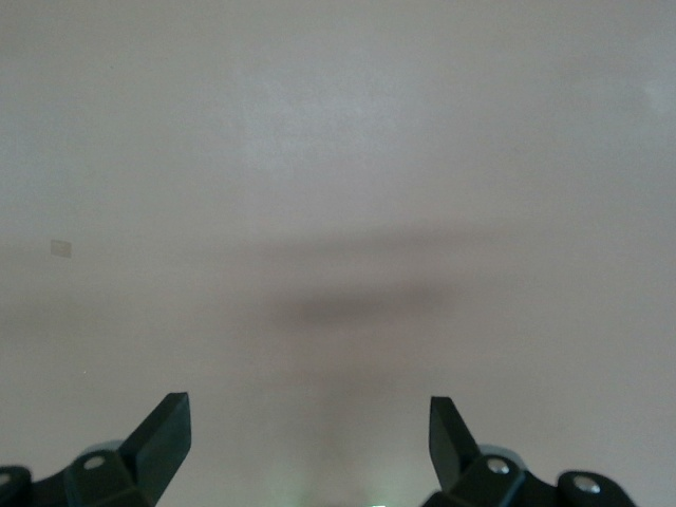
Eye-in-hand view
What's the 3D distance the point at (248, 333) to the point at (311, 399)? Give it in m. Reply in plain English.

The straight-line distance between the point at (248, 333) and the point at (311, 399) is 0.143 m.

Judging from the image, how far is the point at (646, 57) from the point at (89, 212)? Give it in m. Reply in plain English.

The distance of the point at (646, 57) from the point at (89, 212) is about 0.786 m.

From the point at (544, 411), how far is the point at (333, 201)? Give it in m. Reply in plain English.

The segment joining the point at (544, 411) and the point at (333, 201) has a length of 0.466 m.

Find the distance between the point at (89, 212) and the camera. Give it in m. Reply in plain English.

The point at (89, 212) has a depth from the camera of 0.574 m.

how far away is the point at (333, 201) from the camera in this shot
Give it in m. Reply in plain English.

The point at (333, 201) lies at roughly 0.571 m from the camera.

In terms of depth, which comes first from the camera: the point at (646, 57) or the point at (544, 411)? Reply in plain English.

Measured from the camera, the closer of the point at (646, 57) and the point at (544, 411) is the point at (646, 57).

